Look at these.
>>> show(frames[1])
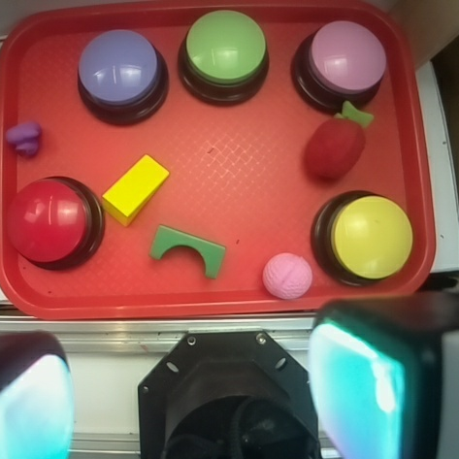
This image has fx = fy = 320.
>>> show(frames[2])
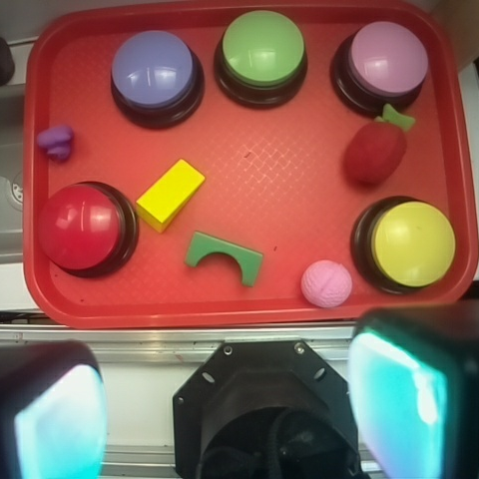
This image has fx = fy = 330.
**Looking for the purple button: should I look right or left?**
left

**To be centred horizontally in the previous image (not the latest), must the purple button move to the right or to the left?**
right

